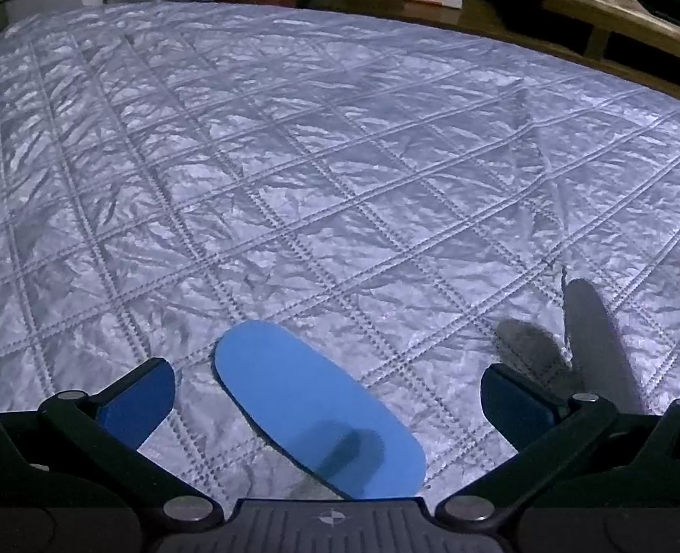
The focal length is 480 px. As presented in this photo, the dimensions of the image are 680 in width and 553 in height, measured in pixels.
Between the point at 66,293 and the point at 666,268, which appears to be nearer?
the point at 66,293

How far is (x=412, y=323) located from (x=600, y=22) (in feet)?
2.98

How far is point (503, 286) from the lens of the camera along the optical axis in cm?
26.2

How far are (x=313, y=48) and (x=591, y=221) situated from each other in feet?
0.99

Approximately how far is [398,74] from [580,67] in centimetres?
25.8

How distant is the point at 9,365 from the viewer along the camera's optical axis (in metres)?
0.20

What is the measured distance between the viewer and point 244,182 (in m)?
0.30

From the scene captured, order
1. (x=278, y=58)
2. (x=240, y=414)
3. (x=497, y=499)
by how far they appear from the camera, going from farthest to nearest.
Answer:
1. (x=278, y=58)
2. (x=240, y=414)
3. (x=497, y=499)

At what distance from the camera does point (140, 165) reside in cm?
30.6

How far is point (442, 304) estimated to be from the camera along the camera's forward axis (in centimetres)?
25.2

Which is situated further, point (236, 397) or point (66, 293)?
point (66, 293)

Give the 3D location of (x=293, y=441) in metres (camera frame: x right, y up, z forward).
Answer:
(-0.020, -0.070, 0.195)

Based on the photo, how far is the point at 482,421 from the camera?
0.690 feet

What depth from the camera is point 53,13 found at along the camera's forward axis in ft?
1.68

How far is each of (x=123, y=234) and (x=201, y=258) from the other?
0.177 ft

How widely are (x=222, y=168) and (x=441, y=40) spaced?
1.038 feet

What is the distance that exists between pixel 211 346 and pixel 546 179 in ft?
0.85

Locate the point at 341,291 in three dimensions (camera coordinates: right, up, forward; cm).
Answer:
(0.1, -0.8, 25.3)

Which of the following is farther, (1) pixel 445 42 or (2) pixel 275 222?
(1) pixel 445 42

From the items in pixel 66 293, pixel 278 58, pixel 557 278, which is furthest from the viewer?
pixel 278 58

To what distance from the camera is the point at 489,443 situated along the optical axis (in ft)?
0.67

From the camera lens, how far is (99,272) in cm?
24.5

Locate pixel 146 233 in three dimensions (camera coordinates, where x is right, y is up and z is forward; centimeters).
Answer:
(-11.4, 2.5, 26.7)
